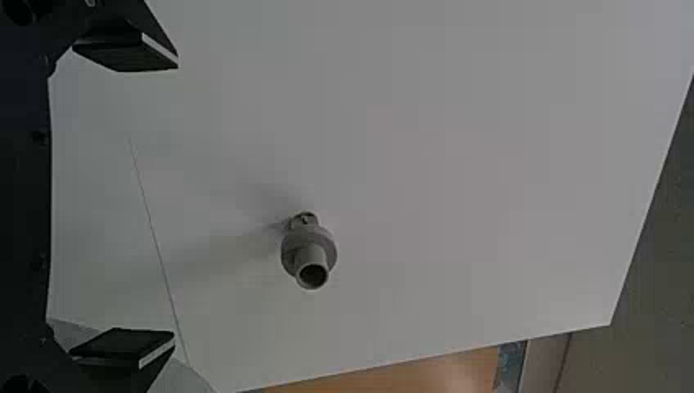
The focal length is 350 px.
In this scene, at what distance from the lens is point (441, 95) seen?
1.477 ft

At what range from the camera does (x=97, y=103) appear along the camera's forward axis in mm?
383

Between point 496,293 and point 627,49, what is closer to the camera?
point 627,49

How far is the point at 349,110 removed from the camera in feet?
1.43

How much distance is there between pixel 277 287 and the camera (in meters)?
0.52

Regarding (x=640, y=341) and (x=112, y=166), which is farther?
(x=640, y=341)

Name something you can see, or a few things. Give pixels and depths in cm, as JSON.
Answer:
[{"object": "peg", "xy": [308, 251], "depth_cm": 39.5}]

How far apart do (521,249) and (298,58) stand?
0.46 metres

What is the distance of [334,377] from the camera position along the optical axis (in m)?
1.18

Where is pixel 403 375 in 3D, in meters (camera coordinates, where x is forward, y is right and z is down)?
(1.252, 0.204, 0.629)

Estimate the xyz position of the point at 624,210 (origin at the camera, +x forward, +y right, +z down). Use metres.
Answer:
(0.586, 0.466, 0.019)

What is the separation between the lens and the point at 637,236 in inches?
24.35

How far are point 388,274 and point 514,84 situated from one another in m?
0.32

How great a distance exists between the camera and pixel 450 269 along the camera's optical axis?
0.57m

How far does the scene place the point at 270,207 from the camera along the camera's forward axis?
1.536 ft

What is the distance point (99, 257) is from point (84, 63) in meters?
0.24

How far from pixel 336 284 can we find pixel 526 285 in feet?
1.11

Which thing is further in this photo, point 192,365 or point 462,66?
point 192,365
